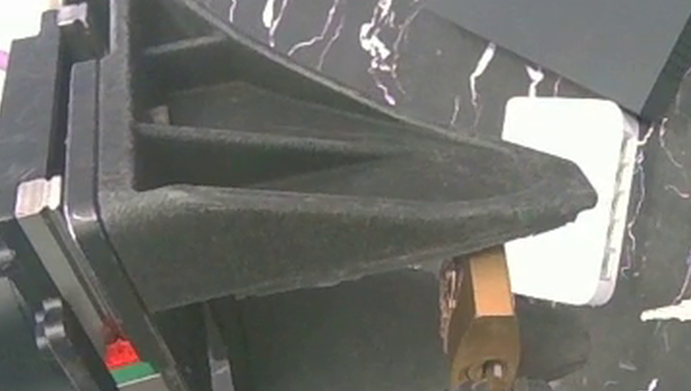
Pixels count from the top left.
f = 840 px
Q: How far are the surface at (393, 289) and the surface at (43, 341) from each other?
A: 7.8 cm
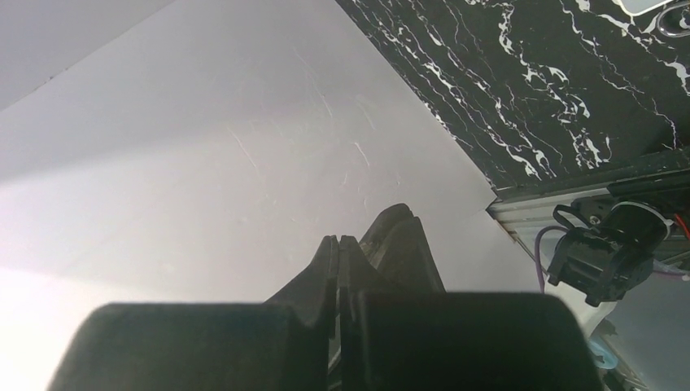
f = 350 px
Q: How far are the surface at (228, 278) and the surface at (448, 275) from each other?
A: 44.4 cm
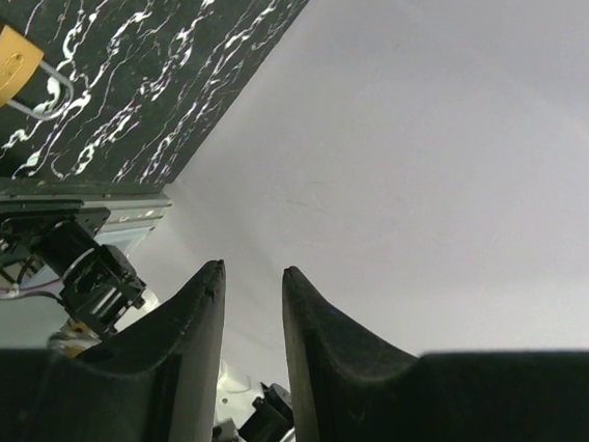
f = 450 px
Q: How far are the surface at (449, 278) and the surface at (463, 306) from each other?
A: 4.8 cm
